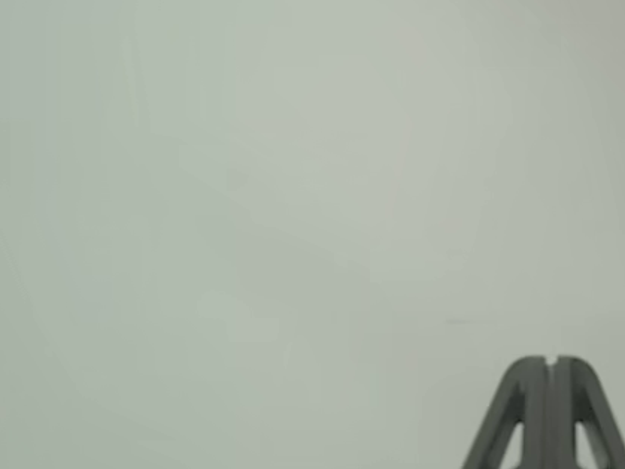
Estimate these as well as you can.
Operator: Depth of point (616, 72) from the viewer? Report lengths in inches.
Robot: 22.7 in
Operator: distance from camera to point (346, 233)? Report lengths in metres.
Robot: 0.702 m
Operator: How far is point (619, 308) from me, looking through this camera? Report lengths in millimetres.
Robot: 669 mm
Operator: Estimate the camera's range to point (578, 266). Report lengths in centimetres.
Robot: 66.0 cm
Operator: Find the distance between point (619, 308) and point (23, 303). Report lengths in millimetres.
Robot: 577 mm
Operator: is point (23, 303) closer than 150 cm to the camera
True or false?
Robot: True
